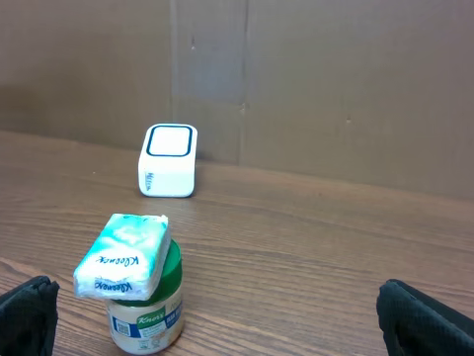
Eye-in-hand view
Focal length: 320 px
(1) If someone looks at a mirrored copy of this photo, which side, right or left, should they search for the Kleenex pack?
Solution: right
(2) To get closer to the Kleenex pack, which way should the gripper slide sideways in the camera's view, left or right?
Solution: left
